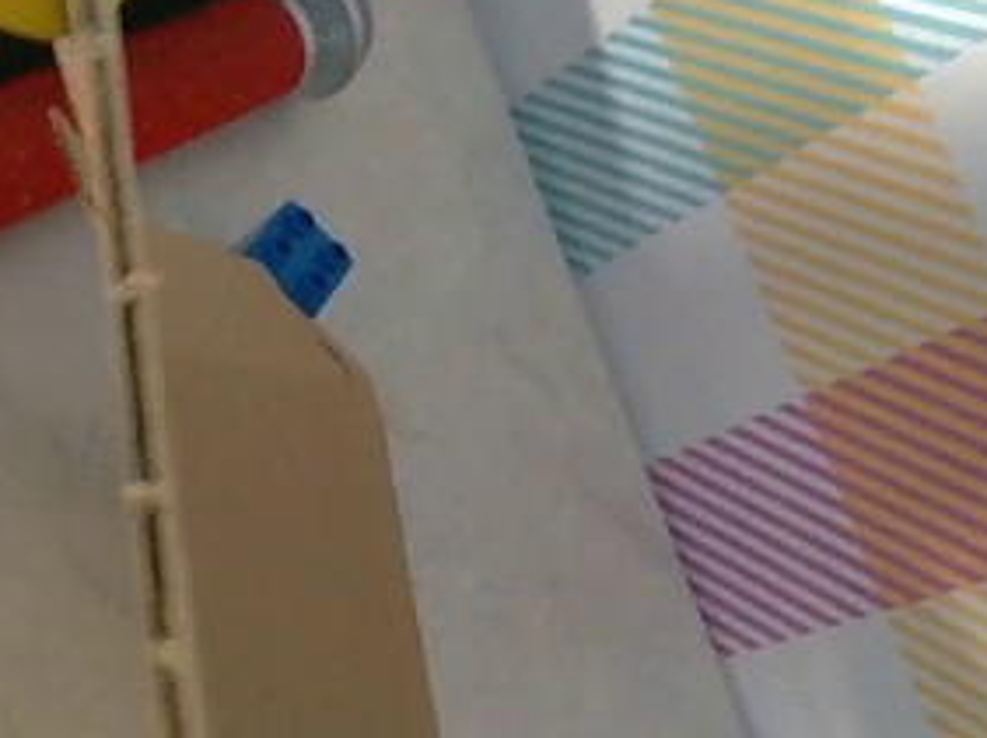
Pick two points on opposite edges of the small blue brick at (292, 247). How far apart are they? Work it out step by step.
Real span ≈ 3.3 cm
Edge pixels: (264, 220), (335, 288)
Span in pixels = sqrt((335 - 264)^2 + (288 - 220)^2) = 98 px
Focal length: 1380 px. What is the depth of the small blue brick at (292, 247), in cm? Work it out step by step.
Depth = focal length * real span / span in pixels = 1380 * 3.3 / 98 = 46.5 cm
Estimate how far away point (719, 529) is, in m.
0.57
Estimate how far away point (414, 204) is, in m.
0.56
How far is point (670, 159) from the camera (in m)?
0.57
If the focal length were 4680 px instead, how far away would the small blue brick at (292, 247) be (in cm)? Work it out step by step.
Depth = focal length * real span / span in pixels = 4680 * 3.3 / 98 = 157.6 cm
